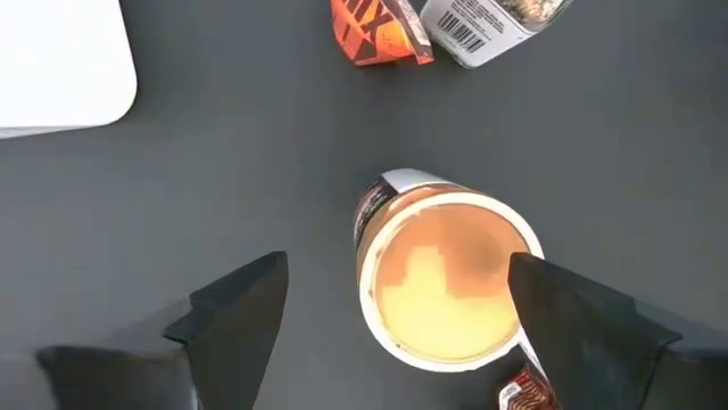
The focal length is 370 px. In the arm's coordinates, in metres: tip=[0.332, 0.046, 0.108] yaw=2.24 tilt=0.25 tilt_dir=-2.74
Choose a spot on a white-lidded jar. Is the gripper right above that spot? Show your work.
White-lidded jar: pixel (440, 235)
Going straight down, the gripper lands at: (400, 271)
Error right in the image ~ 0.013 m
Error up in the image ~ 0.010 m
Image right, in the arm's axes = (cos(yaw), sin(yaw)) = (cos(2.24), sin(2.24)) = (-0.620, 0.784)
Image up, in the arm's axes = (-sin(yaw), cos(yaw)) = (-0.784, -0.620)
Move = error right * image right + error up * image up = 0.013 * (-0.620, 0.784) + 0.010 * (-0.784, -0.620) = (-0.016, 0.004) m
Target = tip + move = (0.332, 0.046) + (-0.016, 0.004) = (0.316, 0.050) m
Length of the move = sqrt((-0.016)**2 + 0.004**2) = 0.016 m
Lined up (within 0.02 m)? 0.016 < 0.02, so yes
